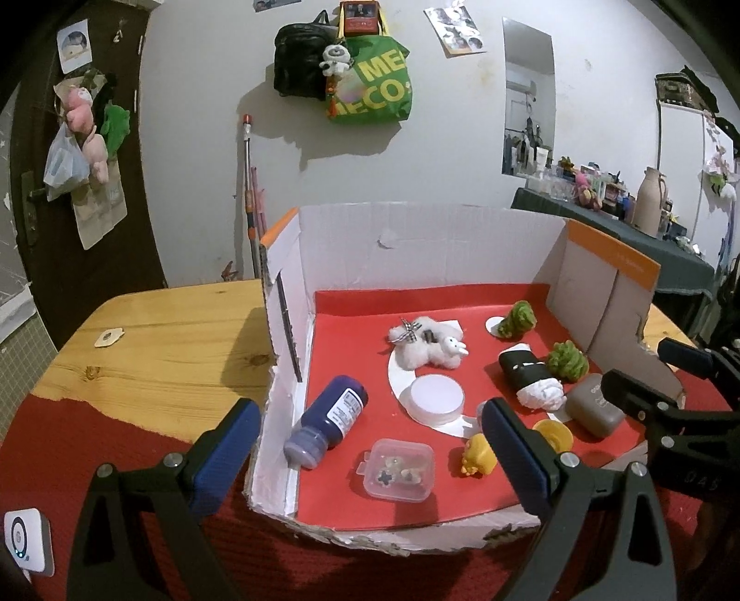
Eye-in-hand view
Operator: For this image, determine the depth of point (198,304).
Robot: Approximately 31.3 centimetres
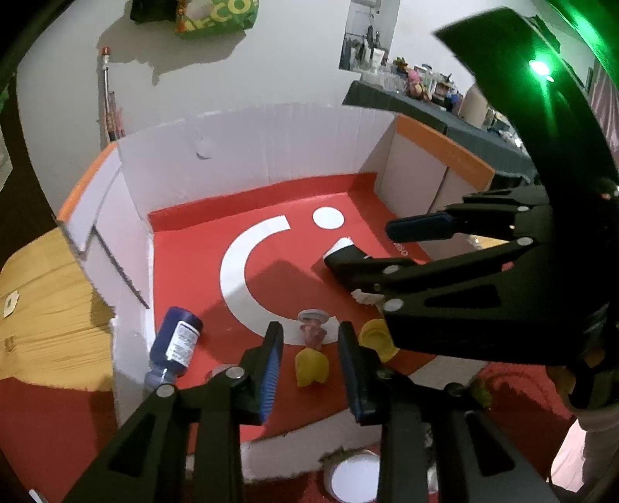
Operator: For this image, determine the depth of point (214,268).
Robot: Approximately 18.7 centimetres
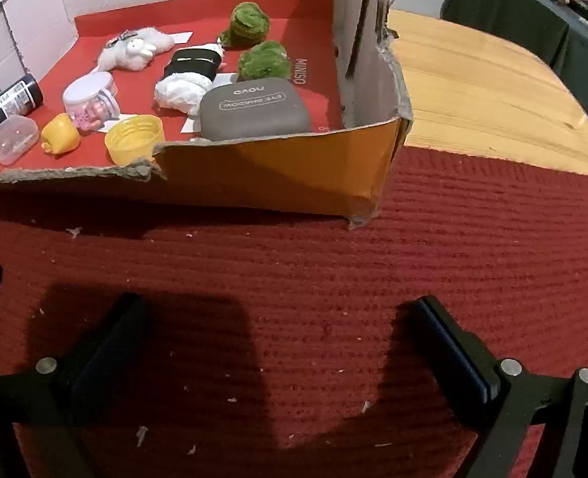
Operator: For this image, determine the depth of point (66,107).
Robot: Approximately 16.1 centimetres
